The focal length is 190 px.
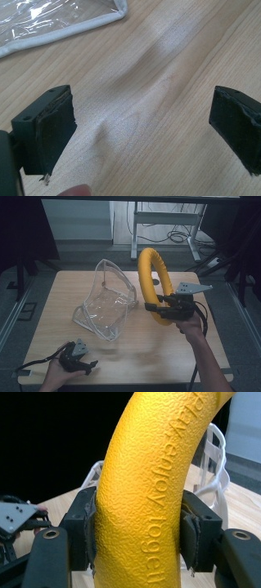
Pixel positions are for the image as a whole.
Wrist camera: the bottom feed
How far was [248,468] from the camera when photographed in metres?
1.58

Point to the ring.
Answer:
(147,495)

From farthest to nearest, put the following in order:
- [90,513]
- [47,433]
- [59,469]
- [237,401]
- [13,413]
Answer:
[237,401], [59,469], [47,433], [13,413], [90,513]

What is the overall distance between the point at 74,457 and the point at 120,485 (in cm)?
112.9

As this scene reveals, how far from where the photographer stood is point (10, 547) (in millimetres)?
305

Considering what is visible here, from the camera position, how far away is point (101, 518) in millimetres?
82

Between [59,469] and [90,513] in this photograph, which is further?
[59,469]

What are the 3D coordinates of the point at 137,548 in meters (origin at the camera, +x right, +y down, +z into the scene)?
(0.003, 0.024, 0.076)

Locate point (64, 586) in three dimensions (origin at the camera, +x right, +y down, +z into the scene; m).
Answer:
(-0.017, 0.025, 0.047)

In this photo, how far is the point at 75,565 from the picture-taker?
0.07 meters

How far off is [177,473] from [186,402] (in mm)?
28

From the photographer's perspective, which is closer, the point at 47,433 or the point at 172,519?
the point at 172,519

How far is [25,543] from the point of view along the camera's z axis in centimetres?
43.3

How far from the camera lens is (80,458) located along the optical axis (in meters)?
1.16

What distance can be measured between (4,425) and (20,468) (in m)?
0.23

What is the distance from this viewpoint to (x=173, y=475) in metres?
0.08

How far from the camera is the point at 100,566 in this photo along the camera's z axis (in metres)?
0.08

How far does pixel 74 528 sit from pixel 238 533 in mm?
61
